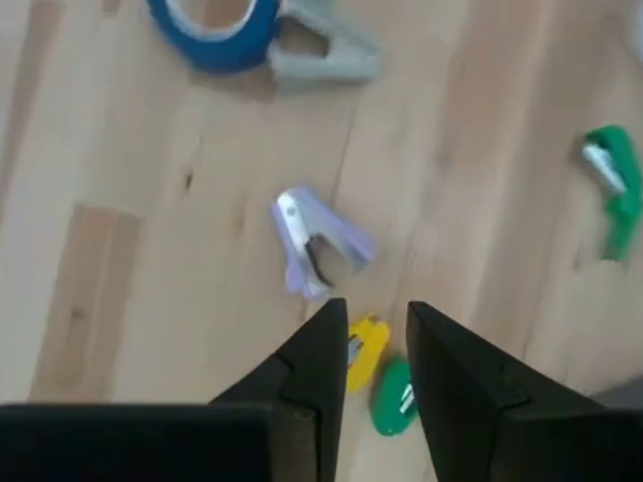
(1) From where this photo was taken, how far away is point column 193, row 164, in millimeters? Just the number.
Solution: 236
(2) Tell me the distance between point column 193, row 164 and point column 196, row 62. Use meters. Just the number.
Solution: 0.051
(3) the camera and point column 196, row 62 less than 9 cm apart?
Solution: no
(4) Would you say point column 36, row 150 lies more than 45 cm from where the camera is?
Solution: no
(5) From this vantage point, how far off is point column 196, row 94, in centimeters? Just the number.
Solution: 23.5
